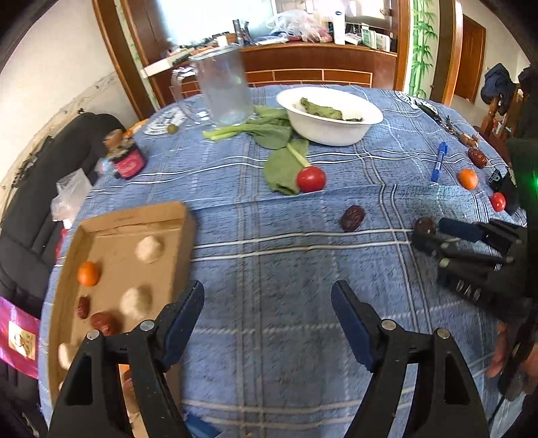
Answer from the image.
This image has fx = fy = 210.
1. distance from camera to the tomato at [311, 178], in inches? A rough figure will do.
8 in
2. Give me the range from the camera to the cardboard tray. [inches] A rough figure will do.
9 in
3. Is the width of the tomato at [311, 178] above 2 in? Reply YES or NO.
NO
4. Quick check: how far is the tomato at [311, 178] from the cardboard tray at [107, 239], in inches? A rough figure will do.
11 in
